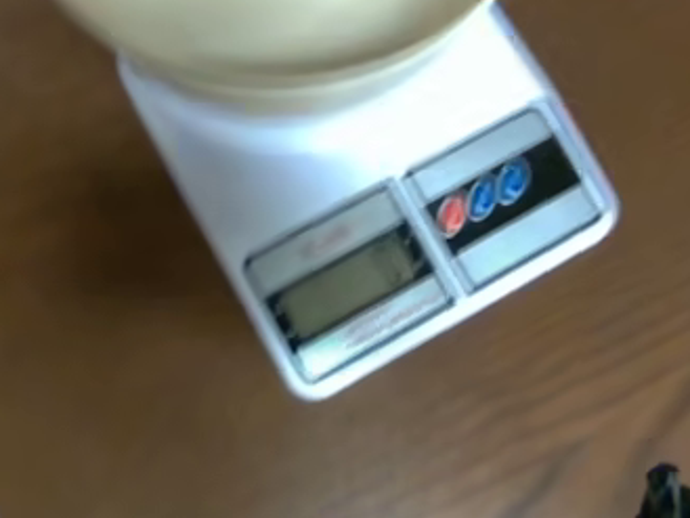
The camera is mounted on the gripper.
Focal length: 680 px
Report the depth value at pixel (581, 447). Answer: 0.273 m
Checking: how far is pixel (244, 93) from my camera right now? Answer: 0.199 m
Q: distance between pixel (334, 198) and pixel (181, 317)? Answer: 0.079 m
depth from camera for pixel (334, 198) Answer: 0.270 m
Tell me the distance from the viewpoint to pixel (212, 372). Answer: 0.271 m
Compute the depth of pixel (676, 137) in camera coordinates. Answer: 0.310 m
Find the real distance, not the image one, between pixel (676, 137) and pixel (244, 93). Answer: 0.209 m
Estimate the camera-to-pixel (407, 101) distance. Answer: 0.279 m
